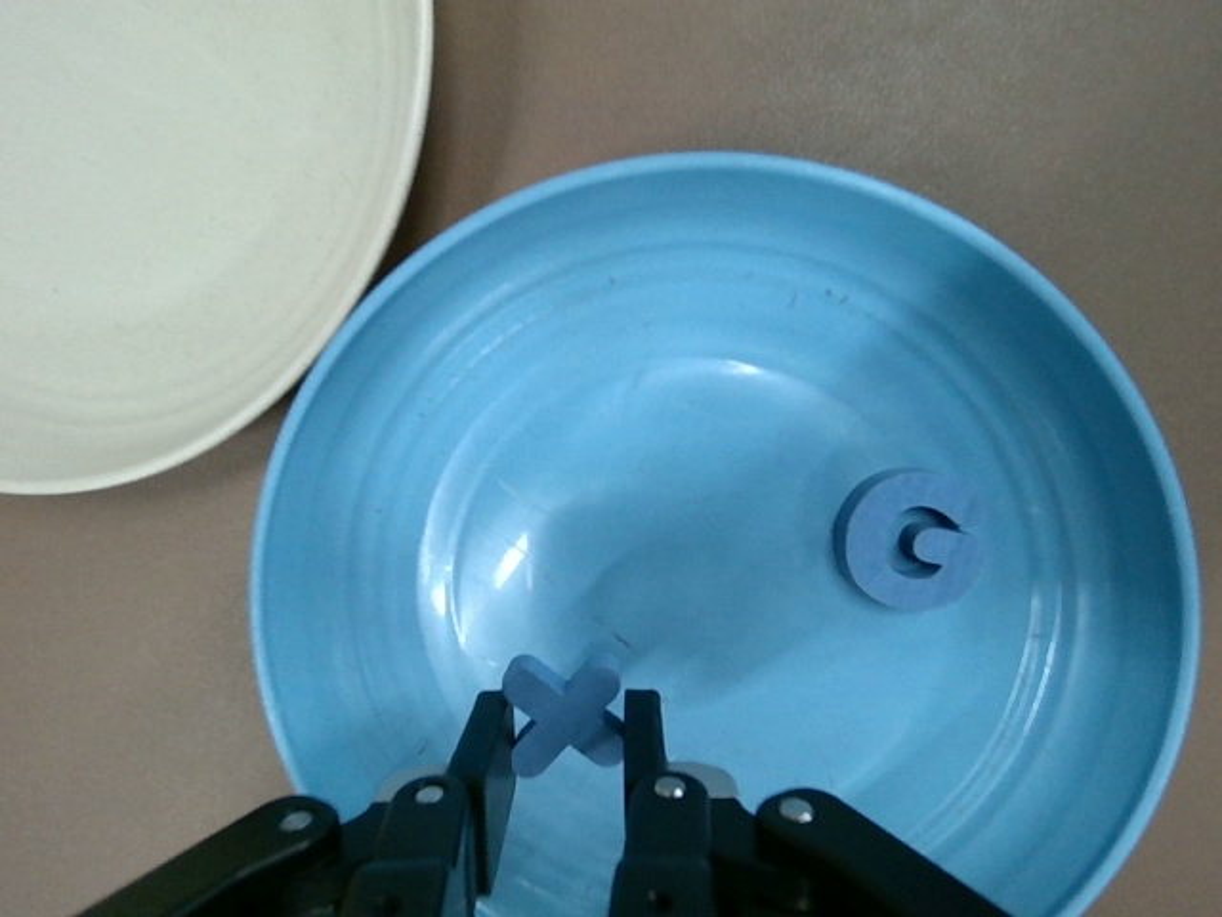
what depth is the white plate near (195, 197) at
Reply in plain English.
The range from the camera to the white plate near (195, 197) is 0.180 m.
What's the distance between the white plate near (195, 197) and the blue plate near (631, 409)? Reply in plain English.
The blue plate near (631, 409) lies at a distance from the white plate near (195, 197) of about 0.119 m.
